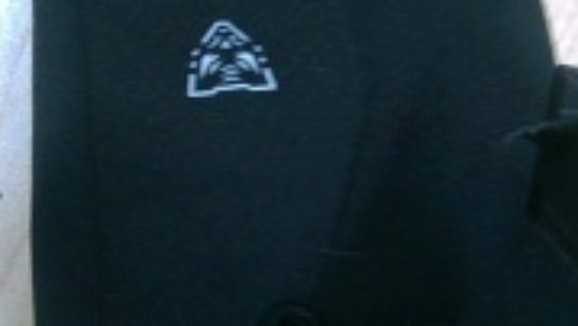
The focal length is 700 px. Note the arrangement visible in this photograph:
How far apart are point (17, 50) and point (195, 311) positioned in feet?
0.227

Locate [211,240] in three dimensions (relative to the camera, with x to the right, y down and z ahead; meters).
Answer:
(-0.013, 0.012, 0.113)

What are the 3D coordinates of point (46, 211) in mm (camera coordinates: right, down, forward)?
(-40, 8, 113)

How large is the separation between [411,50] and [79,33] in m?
0.064

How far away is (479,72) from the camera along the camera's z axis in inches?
5.44

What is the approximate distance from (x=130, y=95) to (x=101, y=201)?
0.019 metres

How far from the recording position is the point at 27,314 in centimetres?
12.6

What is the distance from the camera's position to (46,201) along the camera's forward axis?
4.47 inches

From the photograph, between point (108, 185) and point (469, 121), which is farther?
point (469, 121)

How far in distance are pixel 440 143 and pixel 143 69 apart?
0.055 m

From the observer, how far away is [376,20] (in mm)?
141

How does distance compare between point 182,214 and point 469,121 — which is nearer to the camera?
point 182,214

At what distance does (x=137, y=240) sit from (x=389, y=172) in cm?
4.7

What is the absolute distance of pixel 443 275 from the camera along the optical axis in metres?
0.122

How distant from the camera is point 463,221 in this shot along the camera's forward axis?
0.125m

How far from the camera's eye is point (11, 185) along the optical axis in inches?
5.05

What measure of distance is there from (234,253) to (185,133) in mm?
22

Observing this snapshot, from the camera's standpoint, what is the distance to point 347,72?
0.433 ft

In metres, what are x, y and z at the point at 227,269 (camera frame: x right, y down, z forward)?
(-0.010, 0.017, 0.112)

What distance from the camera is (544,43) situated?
0.496ft
